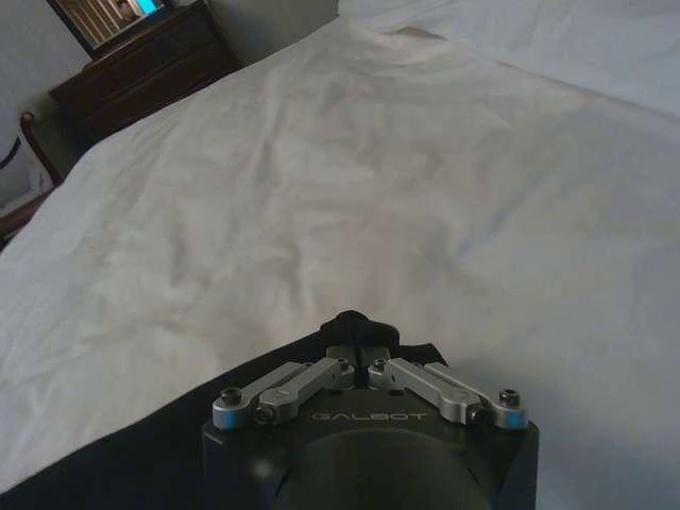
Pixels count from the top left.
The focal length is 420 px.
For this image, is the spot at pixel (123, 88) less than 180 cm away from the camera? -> No
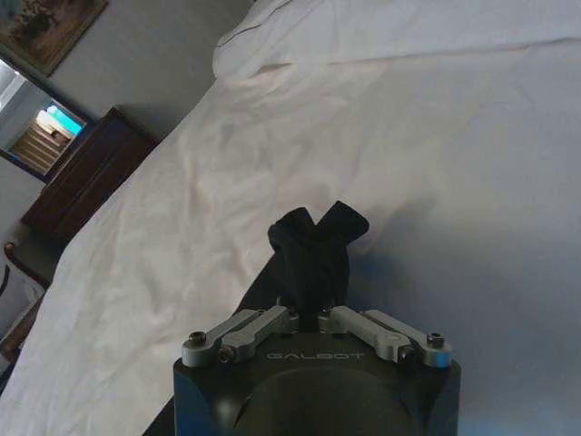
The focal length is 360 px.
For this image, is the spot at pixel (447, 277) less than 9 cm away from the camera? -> No
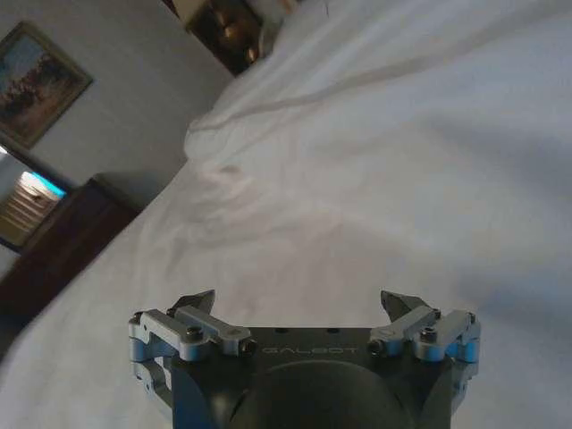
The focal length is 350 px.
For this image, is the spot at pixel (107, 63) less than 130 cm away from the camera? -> No
